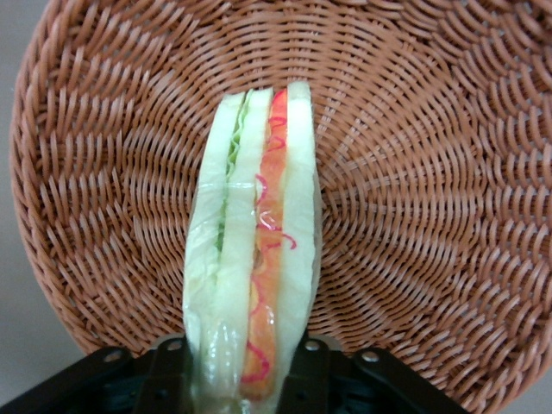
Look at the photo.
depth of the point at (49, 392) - 4 inches
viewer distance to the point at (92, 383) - 4 inches
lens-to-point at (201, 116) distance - 8 inches
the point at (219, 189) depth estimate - 6 inches
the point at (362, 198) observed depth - 8 inches
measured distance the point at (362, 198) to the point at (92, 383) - 6 inches
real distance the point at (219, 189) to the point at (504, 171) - 6 inches
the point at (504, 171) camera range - 7 inches
